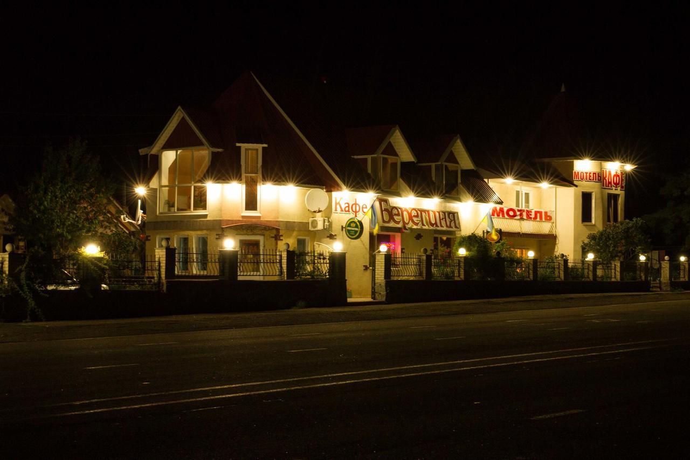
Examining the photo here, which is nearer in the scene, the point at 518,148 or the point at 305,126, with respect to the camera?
the point at 305,126

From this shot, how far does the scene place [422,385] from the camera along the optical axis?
1148 cm

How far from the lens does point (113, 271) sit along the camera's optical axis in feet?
84.3

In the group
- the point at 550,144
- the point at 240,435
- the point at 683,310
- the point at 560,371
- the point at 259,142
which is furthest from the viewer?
the point at 550,144

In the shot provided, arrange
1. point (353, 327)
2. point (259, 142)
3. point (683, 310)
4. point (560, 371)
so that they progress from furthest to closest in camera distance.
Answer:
1. point (259, 142)
2. point (683, 310)
3. point (353, 327)
4. point (560, 371)

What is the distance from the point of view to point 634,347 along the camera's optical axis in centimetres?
1641

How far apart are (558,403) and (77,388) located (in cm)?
591

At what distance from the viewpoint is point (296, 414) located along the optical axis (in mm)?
9352

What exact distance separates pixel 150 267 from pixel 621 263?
27.1 meters

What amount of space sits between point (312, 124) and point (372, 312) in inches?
498

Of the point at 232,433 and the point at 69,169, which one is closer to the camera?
the point at 232,433

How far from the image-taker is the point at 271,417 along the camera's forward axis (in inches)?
362

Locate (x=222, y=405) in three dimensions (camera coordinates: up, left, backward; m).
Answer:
(-1.96, 1.37, -9.85)

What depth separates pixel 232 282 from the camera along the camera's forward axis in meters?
28.2

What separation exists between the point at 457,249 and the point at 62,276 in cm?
2055

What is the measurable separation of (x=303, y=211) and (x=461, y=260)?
22.7 feet

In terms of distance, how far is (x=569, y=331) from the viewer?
19.8m

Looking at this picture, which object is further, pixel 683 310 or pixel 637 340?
pixel 683 310

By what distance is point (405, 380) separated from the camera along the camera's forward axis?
11922 mm

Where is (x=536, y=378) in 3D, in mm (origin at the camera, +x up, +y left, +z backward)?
(-2057, -2659, -12188)

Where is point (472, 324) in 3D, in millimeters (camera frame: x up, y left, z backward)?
(-2435, -3291, -22672)

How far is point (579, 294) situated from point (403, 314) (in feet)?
49.2

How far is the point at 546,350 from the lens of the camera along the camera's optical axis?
51.8 ft
